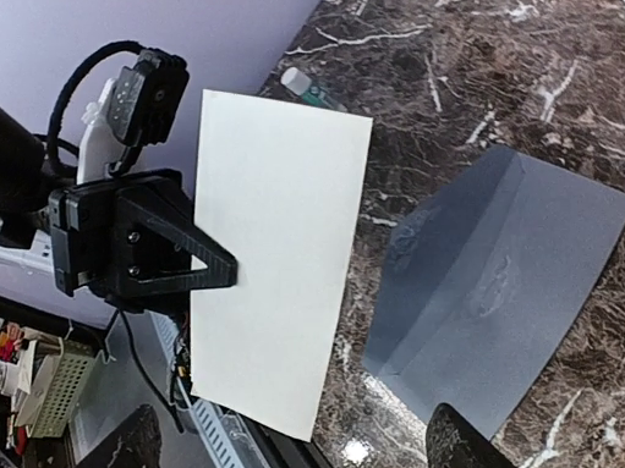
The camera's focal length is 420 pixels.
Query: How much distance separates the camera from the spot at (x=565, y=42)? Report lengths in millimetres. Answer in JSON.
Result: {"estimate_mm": 306}
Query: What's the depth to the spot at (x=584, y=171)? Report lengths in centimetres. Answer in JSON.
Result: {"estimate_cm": 26.9}
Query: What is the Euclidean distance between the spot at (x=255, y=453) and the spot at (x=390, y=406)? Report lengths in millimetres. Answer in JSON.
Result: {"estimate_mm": 165}
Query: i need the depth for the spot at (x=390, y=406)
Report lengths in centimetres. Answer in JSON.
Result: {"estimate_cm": 31.6}
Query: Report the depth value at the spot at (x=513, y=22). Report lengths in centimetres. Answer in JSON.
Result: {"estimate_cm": 35.5}
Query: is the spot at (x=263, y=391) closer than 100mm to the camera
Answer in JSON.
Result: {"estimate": false}
